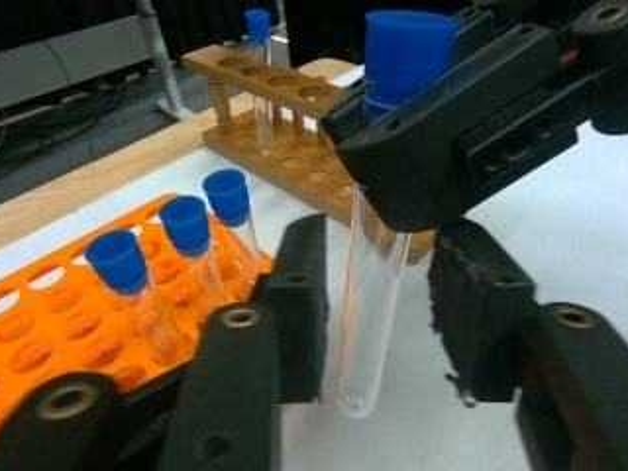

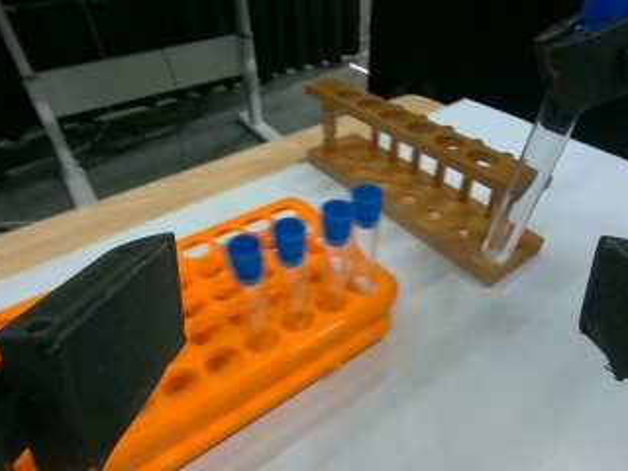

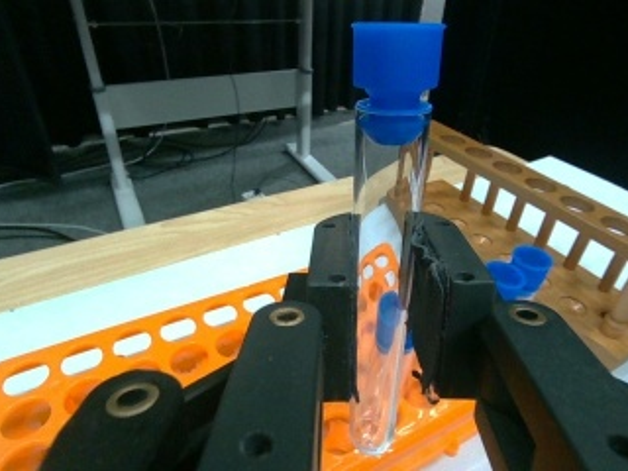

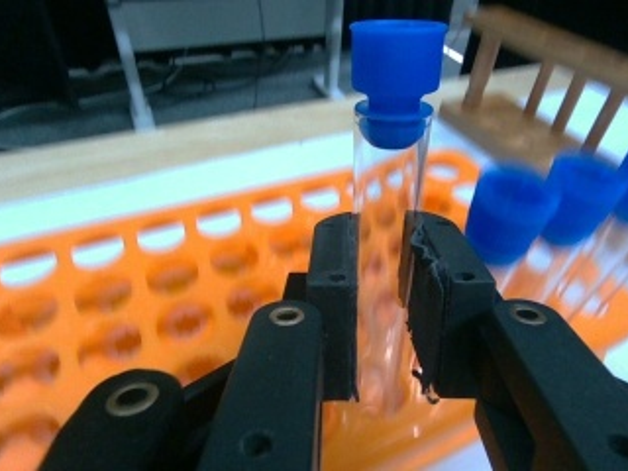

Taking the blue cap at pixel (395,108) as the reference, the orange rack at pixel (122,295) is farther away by 82 millimeters.
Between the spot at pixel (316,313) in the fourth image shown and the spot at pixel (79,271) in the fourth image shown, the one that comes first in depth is the spot at pixel (316,313) in the fourth image shown.
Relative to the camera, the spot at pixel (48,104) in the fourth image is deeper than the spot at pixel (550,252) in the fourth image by 1552 millimeters.
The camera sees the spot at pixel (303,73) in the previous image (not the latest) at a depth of 1695 millimeters.
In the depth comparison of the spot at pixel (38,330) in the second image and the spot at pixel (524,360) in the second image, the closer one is the spot at pixel (38,330) in the second image.
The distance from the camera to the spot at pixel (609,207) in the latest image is 88 millimeters.
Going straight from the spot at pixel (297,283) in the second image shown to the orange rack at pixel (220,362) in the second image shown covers 59 millimeters.
